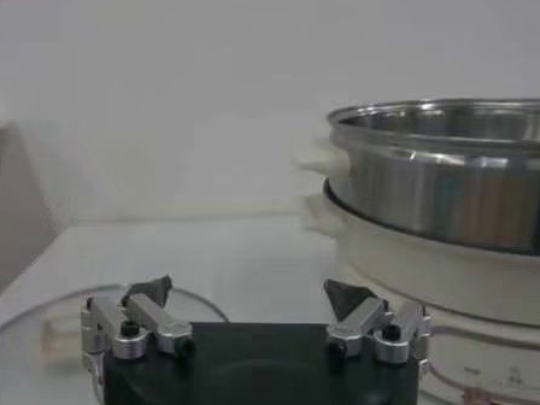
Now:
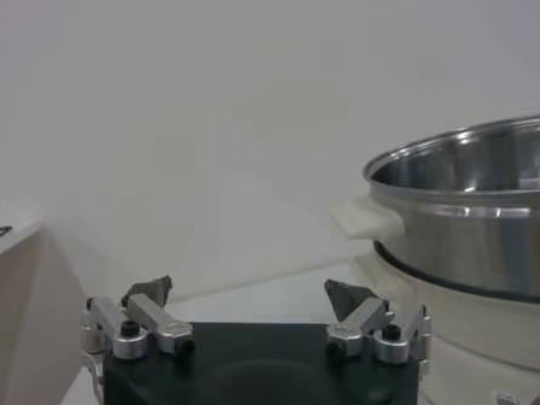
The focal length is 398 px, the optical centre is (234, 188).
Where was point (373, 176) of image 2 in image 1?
[337, 121]
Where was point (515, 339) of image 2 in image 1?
[427, 277]
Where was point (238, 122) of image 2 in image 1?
[224, 55]
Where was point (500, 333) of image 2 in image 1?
[416, 271]
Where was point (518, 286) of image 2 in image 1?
[440, 228]
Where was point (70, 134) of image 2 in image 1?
[52, 34]
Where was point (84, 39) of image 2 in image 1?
out of view
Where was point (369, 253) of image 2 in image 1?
[320, 193]
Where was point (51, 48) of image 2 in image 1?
out of view
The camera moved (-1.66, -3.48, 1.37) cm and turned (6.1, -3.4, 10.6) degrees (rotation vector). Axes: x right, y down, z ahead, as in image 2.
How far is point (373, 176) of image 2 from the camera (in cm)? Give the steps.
In image 1: (337, 121)
Lens distortion: small
With the camera's turn undone = (337, 121) rotated by (-6.1, 3.4, -10.6) degrees = (350, 143)
Shift in y = 143 - 176 = -33 px
Pixels from centre = 143 - 188 = -45 px
Depth = (focal length * move down - pixels from centre * move ahead) / shift = (398 * (-3.48) - (-45) * 1.37) / (-33) = (-1385.04 - (-61.65)) / (-33) = -1323.39 / (-33) = 40.1 cm
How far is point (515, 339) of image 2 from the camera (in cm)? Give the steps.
In image 1: (427, 277)
Lens distortion: small
With the camera's turn undone = (427, 277) rotated by (-6.1, 3.4, -10.6) degrees = (481, 284)
Shift in y = 284 - 339 = -55 px
Pixels from centre = 284 - 188 = 96 px
Depth = (focal length * move down - pixels from centre * move ahead) / shift = (398 * (-3.48) - 96 * 1.37) / (-55) = (-1385.04 - 131.52) / (-55) = -1516.56 / (-55) = 27.6 cm
